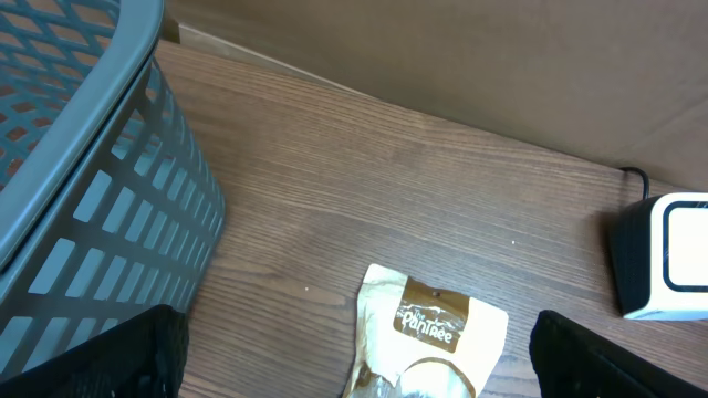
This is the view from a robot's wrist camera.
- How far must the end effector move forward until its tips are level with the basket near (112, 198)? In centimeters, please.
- 9.7 centimeters
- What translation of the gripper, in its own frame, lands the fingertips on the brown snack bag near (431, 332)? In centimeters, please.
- Right by 7.6 centimeters; down by 20.3 centimeters; forward by 19.2 centimeters
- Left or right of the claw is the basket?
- Left
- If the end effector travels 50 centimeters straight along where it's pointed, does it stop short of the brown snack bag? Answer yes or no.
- No
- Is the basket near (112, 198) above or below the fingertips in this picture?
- Above
